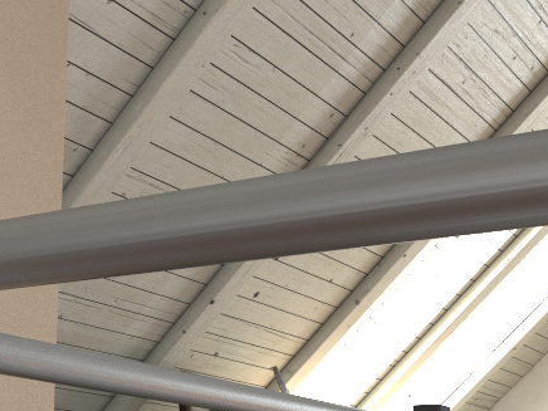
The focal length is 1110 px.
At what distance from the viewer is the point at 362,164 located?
1.00ft

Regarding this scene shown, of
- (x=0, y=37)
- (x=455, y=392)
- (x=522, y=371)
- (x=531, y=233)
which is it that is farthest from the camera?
(x=522, y=371)

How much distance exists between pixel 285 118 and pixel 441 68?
1.48 ft

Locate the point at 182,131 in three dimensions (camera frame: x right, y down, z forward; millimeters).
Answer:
(-178, -141, 2203)

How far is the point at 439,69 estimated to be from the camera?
2.64m

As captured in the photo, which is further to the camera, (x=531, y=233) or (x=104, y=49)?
(x=531, y=233)

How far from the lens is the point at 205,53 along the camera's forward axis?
2045 mm

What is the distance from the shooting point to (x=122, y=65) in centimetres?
199

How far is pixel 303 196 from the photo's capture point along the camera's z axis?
1.01 feet

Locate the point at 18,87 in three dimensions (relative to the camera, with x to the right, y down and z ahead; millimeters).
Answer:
(-338, -155, 1491)

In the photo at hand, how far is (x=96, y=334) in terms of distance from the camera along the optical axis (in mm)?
2448

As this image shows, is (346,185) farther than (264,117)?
No

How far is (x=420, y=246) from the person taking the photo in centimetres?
307

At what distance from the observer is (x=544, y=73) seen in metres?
2.97

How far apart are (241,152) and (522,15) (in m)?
0.78

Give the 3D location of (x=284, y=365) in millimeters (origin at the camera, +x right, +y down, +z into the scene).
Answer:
(33, 447, 3126)

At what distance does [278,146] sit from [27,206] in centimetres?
103

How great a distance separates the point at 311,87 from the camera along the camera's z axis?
238 centimetres

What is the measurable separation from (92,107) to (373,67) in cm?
72

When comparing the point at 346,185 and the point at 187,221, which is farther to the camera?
the point at 187,221

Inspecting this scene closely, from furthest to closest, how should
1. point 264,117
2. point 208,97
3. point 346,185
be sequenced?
point 264,117, point 208,97, point 346,185

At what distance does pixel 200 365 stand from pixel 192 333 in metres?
0.23

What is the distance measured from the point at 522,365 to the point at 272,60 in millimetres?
2533
